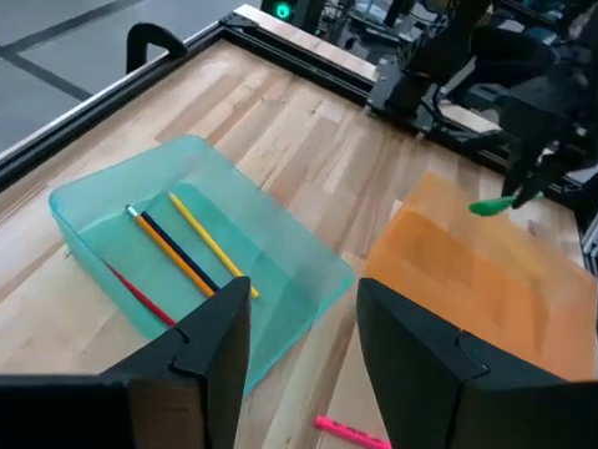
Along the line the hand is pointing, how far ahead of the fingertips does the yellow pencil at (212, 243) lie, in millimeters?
Approx. 332 millimeters
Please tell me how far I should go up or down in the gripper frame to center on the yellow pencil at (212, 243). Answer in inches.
4.7 inches down
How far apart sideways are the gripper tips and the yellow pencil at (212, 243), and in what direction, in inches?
3.2 inches left
